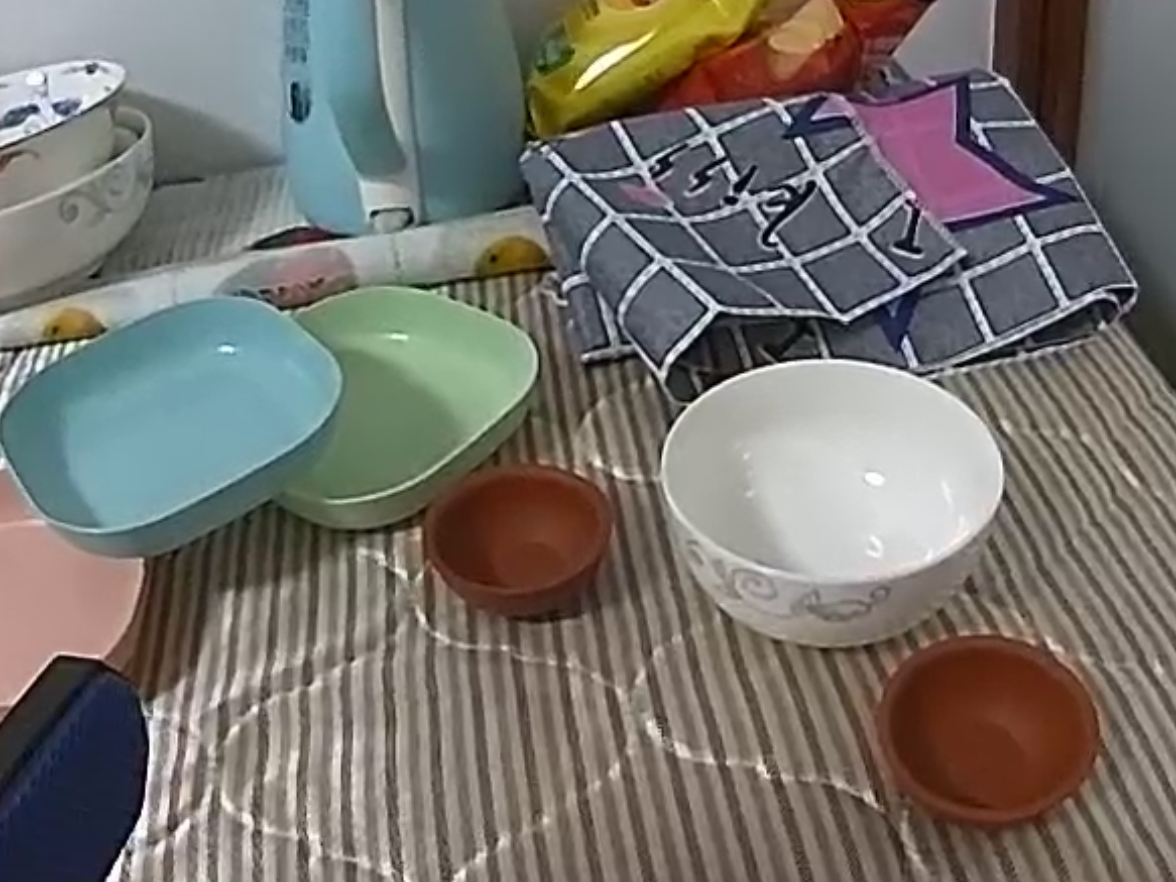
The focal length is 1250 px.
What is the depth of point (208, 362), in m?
0.538
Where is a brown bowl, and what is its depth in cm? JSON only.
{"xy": [979, 729], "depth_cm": 39.0}
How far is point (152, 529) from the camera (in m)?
0.426
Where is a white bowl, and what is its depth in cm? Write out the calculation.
Position in the image: (824, 493)
Edge pixels: (664, 502), (999, 502)
Span in the image = 999 − 664 = 335 px
Actual span ≈ 12.0 cm
Depth = focal length × actual span / span in the image = 1250 × 12.0 / 335 = 44.8 cm
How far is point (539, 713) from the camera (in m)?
0.425
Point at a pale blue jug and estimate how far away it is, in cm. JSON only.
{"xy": [398, 47], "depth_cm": 63.4}
